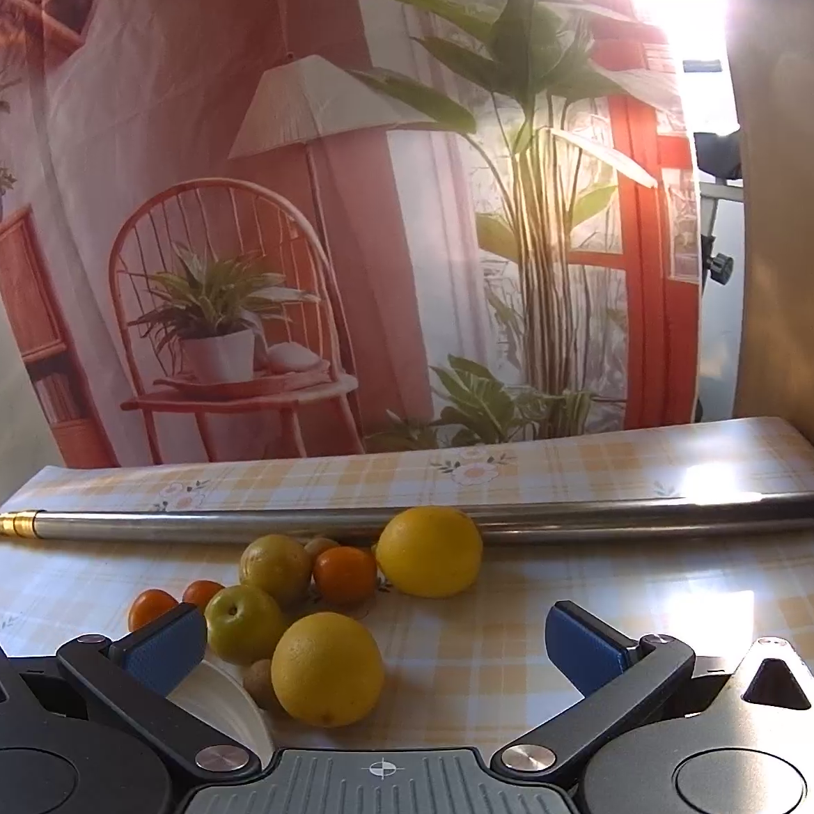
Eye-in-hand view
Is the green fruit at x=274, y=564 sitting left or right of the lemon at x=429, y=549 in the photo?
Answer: left
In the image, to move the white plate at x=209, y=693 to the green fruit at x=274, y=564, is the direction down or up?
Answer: up
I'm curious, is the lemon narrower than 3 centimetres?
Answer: no
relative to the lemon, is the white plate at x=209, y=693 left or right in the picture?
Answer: left
